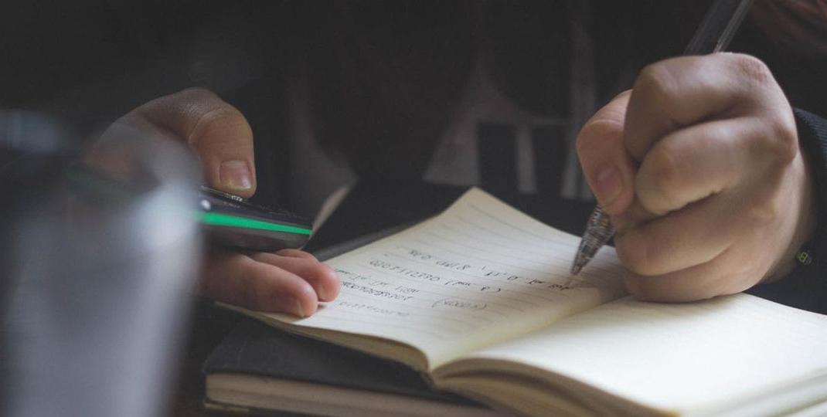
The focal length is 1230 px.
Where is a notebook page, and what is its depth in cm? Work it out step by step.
Position in the image: (462, 281)
Endpoints: (271, 316), (616, 261)
Size in pixels = √((616 - 271)² + (316 - 261)²) = 349 px
Physical size ≈ 13.8 cm
Depth = focal length · physical size / size in pixels = 1230 · 13.8 / 349 = 48.6 cm
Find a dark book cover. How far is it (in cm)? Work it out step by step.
Position in the image: (315, 364)
Endpoints: (219, 346), (474, 403)
Size in pixels = √((474 - 219)² + (403 - 346)²) = 261 px
Physical size ≈ 9.0 cm
Depth = focal length · physical size / size in pixels = 1230 · 9.0 / 261 = 42.4 cm
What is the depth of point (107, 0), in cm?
63.3
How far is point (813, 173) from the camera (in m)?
0.514
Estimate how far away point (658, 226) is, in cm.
45.4
